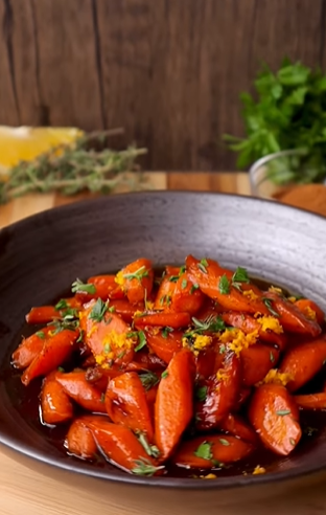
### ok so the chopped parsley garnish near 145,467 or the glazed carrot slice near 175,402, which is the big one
The glazed carrot slice.

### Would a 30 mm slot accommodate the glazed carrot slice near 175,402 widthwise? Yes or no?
Yes.

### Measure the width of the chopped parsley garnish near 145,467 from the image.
7 mm.

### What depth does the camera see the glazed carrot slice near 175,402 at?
581 mm.

